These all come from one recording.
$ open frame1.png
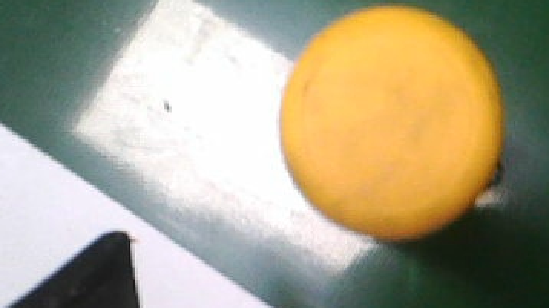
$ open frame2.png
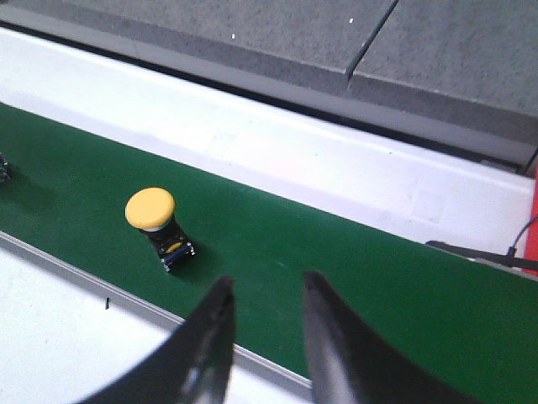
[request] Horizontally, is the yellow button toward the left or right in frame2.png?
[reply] left
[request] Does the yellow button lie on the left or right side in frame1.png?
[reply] right
